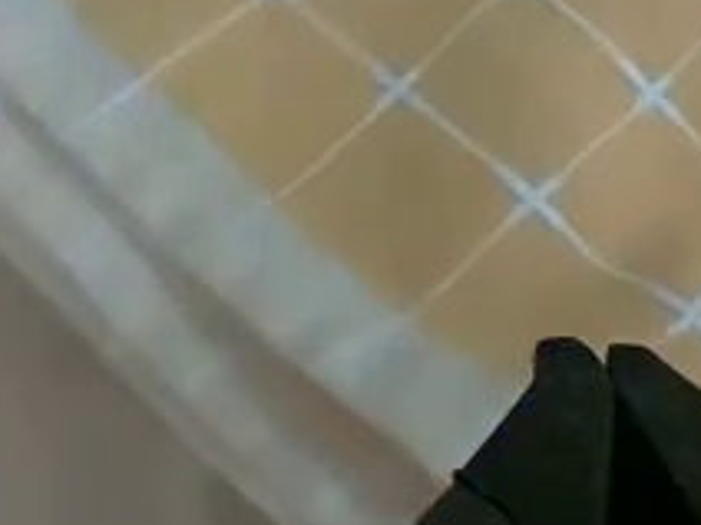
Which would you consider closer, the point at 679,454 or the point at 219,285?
the point at 679,454

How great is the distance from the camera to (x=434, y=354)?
0.584 feet

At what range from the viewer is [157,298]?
0.194 meters

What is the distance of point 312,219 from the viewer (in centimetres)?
19.0

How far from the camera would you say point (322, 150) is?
19.3cm

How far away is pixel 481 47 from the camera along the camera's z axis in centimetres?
19.2

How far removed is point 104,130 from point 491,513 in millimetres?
144

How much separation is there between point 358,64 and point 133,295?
57 millimetres

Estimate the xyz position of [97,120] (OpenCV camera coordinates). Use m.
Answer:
(-0.044, -0.025, 0.199)

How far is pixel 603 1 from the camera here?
0.191 meters

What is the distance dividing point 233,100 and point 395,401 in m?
0.062

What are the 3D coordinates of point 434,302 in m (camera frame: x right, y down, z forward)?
(0.015, 0.007, 0.180)

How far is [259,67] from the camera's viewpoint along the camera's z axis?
199mm

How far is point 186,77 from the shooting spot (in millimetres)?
199

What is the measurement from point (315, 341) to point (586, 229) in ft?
0.161

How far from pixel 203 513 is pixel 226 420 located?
17 millimetres

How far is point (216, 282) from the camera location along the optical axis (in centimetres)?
18.9

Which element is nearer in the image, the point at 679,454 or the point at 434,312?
the point at 679,454

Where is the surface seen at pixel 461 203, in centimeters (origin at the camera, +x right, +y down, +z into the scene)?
(1.9, -1.0, 18.4)
